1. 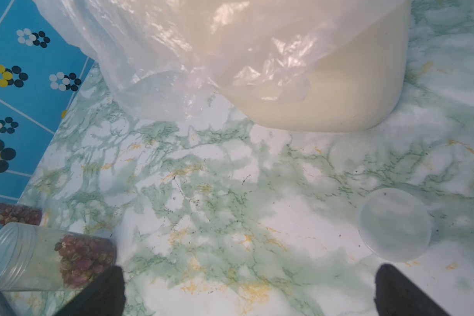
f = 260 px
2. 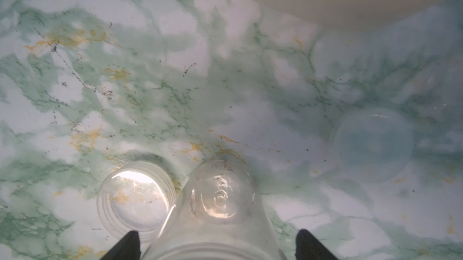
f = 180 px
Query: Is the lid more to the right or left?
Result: left
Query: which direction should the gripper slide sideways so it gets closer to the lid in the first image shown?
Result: right
